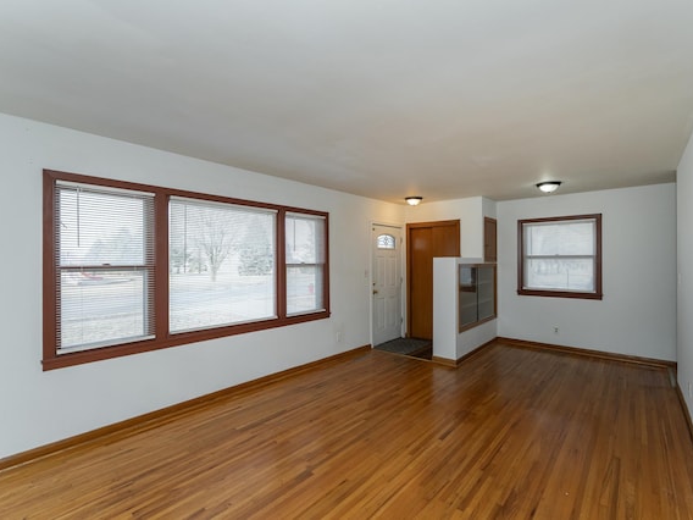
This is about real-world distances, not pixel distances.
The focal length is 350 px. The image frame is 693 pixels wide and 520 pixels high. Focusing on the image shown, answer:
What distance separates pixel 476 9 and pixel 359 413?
330 centimetres

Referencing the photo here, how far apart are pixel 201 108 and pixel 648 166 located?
4.79 meters

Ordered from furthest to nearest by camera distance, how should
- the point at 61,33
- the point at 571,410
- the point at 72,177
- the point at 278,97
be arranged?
the point at 571,410 > the point at 72,177 > the point at 278,97 > the point at 61,33

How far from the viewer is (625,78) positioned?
6.98ft

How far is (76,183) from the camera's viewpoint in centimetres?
293

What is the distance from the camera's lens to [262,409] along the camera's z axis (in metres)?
3.59

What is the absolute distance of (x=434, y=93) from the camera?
2276 mm

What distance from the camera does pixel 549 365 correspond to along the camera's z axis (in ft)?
16.7

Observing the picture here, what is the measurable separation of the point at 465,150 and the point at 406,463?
110 inches

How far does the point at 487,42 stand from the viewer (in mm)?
1750

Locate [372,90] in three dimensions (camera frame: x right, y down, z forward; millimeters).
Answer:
(165, -1070, 2245)

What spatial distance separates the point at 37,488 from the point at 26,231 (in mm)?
1824

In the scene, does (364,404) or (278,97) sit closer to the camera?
(278,97)

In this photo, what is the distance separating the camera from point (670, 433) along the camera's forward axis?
3.08 meters

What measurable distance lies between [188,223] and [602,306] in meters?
5.94

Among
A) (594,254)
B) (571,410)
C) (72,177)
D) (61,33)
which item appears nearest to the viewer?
(61,33)

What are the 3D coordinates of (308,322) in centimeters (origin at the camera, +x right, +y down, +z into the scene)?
(-53, 87, 490)

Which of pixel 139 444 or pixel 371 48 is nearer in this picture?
pixel 371 48

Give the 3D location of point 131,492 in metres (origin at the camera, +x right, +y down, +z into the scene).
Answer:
(-1.41, 1.53, 2.32)

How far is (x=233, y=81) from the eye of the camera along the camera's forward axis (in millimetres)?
2130

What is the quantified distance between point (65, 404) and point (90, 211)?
160 cm

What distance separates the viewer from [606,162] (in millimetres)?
3941

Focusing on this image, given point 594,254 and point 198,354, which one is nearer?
point 198,354
